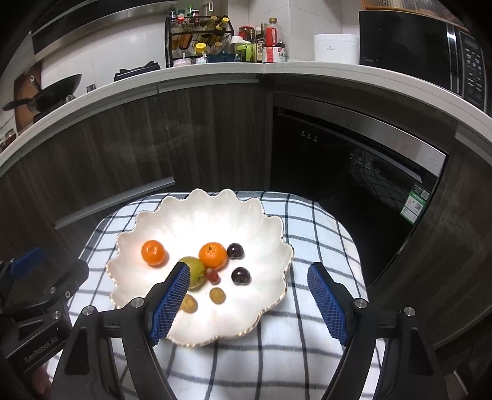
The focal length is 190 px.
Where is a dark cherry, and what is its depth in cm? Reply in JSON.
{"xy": [241, 277], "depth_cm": 26.8}
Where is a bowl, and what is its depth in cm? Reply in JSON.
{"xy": [202, 218], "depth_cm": 36.7}
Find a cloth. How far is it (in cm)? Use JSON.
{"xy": [289, 357], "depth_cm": 18.9}
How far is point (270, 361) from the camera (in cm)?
18.8
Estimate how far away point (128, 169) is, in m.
0.552
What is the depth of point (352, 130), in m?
0.380
